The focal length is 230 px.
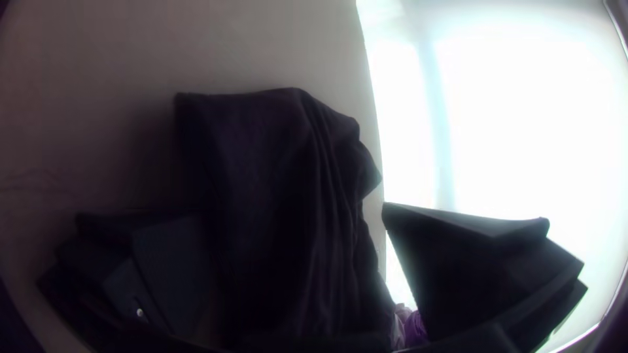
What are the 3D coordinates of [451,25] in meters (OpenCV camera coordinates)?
(0.390, -0.356, 0.479)

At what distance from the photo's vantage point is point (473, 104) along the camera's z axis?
0.472 metres

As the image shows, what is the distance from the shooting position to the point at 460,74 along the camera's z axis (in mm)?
482

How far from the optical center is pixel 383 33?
565mm

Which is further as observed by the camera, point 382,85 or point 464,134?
point 382,85

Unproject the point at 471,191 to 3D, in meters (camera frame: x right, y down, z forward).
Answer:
(0.411, 0.110, 0.476)

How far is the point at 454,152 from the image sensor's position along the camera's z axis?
19.56 inches

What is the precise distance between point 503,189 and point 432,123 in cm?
28.0

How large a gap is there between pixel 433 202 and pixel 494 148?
225mm

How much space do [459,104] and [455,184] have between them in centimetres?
20.9

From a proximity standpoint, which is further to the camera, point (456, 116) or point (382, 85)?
point (382, 85)

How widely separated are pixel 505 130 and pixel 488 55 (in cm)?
21.1

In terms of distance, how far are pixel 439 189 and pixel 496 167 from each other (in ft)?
0.571

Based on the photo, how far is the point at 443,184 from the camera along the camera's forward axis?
509 millimetres

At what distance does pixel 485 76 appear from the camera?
1.476 feet

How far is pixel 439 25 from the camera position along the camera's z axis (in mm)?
495

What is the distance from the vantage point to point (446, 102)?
1.650 ft

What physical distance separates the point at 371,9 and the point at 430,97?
32.3cm

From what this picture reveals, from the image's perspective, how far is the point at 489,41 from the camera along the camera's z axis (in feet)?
1.419

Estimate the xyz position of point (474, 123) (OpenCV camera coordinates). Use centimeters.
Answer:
(41.4, -6.9, 47.3)
